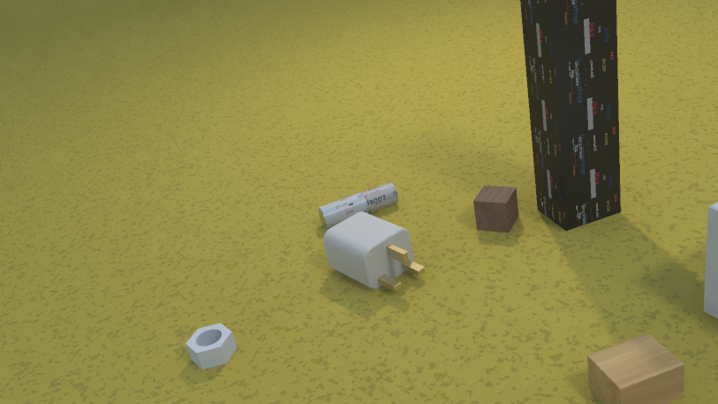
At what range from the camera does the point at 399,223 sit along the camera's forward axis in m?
0.553

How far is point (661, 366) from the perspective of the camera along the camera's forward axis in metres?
0.335

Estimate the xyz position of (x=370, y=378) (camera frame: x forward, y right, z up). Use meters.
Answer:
(0.399, 0.007, -0.101)

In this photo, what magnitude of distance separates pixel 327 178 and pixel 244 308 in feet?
0.659

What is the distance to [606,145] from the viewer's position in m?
0.477

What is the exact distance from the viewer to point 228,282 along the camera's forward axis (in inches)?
20.59

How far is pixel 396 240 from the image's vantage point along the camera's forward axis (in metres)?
0.476

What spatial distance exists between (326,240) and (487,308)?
0.125 metres

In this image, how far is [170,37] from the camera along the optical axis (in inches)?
55.21

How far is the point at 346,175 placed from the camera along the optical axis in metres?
0.653

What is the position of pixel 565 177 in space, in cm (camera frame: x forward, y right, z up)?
(47.8, 14.2, 1.7)

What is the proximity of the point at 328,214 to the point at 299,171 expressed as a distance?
0.438 ft

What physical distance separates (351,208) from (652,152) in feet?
0.836

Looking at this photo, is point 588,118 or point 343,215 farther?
point 343,215

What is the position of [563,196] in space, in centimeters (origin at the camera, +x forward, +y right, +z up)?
(48.4, 14.2, 0.4)

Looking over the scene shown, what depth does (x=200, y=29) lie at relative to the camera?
4.651 ft

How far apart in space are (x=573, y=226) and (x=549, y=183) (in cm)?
3.5

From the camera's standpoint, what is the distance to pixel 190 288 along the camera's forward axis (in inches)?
20.69
